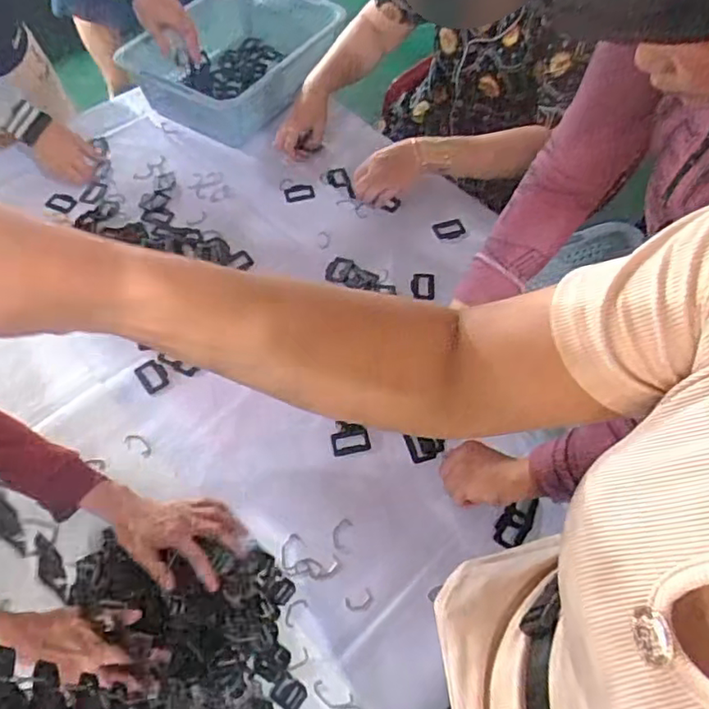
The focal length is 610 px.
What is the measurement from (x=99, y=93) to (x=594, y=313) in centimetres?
245.8

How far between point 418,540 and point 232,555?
0.230 meters

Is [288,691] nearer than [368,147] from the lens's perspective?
Yes

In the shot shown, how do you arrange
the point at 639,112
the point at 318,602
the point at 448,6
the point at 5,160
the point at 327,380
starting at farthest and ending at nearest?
the point at 448,6, the point at 5,160, the point at 318,602, the point at 639,112, the point at 327,380

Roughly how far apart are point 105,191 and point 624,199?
2.906 feet

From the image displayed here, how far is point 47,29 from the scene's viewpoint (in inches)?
77.01

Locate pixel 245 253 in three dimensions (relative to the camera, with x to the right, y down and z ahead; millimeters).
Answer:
(-183, -171, 1026)

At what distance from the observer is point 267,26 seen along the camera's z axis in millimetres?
1352

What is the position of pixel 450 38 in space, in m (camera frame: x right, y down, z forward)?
(0.174, -0.576, 1.108)

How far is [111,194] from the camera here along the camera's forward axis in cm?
108.5

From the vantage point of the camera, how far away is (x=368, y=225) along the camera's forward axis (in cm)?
104.5

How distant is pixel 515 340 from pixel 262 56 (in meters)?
1.228

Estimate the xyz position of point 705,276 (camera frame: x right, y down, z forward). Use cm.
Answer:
(14.3, -3.2, 24.9)

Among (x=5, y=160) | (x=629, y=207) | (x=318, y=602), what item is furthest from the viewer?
(x=5, y=160)

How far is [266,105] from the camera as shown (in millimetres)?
1136

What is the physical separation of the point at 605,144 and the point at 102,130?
0.962 meters

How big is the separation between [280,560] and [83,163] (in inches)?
30.85

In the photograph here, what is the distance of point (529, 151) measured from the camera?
3.392 ft

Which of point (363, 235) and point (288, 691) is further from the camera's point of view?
point (363, 235)

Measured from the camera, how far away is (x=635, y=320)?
273 millimetres

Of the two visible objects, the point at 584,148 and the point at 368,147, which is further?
the point at 368,147

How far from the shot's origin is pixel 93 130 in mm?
1187

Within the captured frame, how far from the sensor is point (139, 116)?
1231 mm
